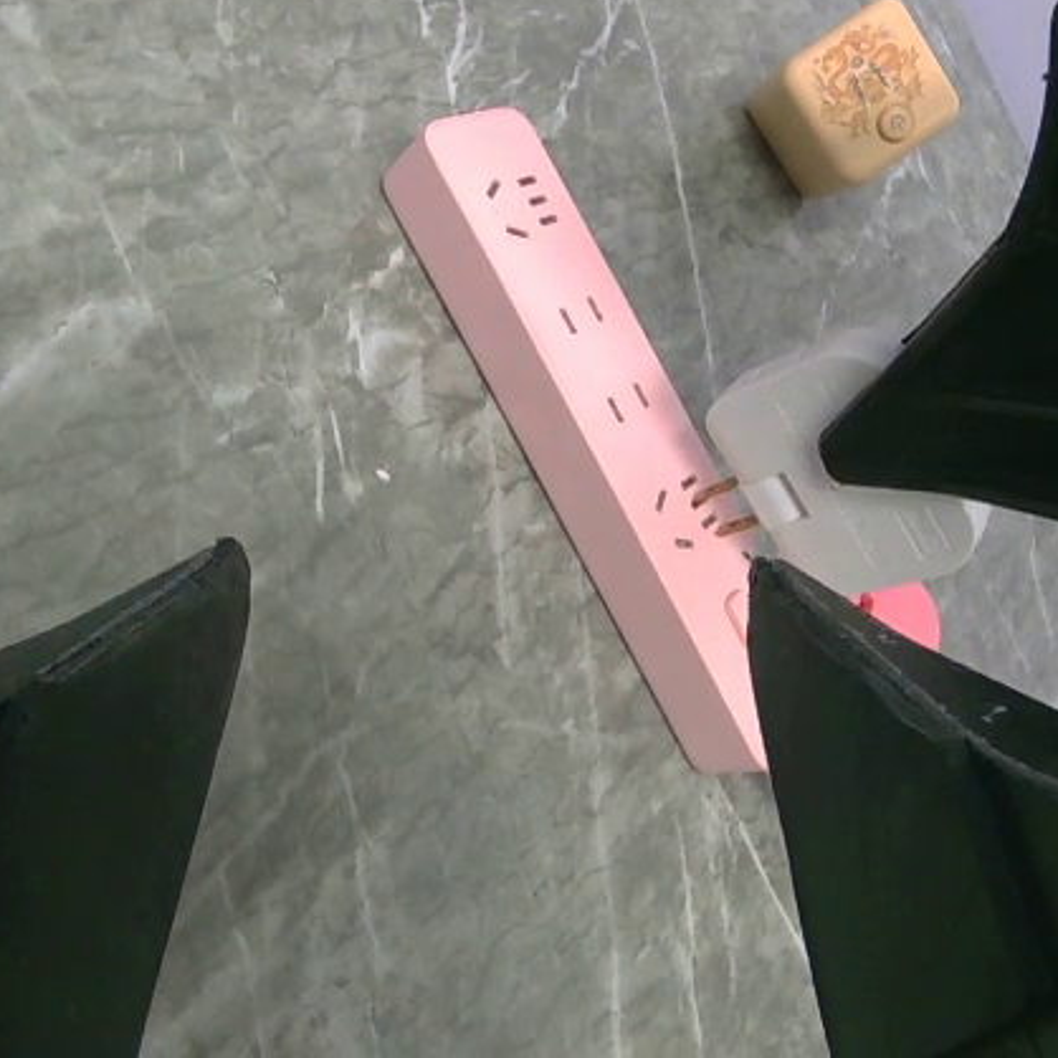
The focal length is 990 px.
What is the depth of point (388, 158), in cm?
29.0
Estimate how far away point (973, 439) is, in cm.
21.0
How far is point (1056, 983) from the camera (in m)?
0.06
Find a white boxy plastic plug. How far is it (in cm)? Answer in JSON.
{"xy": [803, 439], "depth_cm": 24.7}
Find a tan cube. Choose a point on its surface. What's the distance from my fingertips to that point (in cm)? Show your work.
Where the fingertips would meet: at (493, 574), depth ≈ 14.9 cm
Tan cube: at (859, 89), depth ≈ 38.2 cm
Ahead = object depth - fingertip depth = 38.2 - 14.9 = 23.3 cm
Right of the fingertips ≈ 13.2 cm
Down from the fingertips ≈ -16.0 cm
Distance = sqrt(ahead^2 + right^2 + down^2) = sqrt(23.3^2 + 13.2^2 + (-16.0)^2) = 31.2 cm
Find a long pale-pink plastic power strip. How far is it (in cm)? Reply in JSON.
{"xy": [563, 325], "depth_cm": 27.4}
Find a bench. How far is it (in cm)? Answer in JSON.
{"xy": [31, 224], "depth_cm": 21.6}
